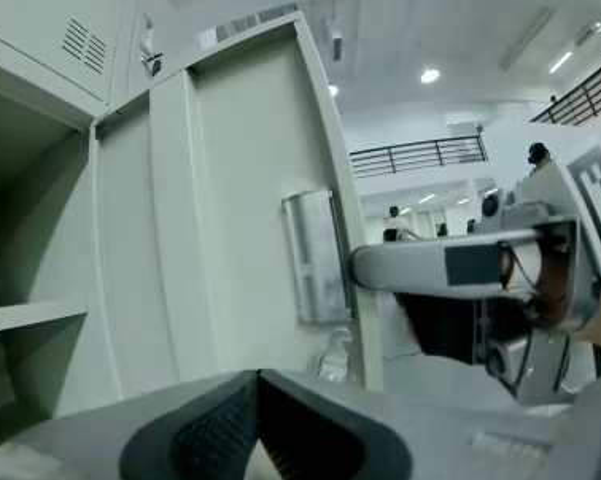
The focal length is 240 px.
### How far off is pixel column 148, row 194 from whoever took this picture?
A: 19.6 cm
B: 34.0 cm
A

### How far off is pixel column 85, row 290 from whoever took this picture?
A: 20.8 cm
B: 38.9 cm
A

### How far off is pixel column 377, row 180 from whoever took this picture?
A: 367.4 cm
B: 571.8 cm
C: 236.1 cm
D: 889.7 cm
B

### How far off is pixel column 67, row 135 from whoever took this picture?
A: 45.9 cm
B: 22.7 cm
B

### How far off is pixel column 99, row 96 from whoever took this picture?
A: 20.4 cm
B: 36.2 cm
A

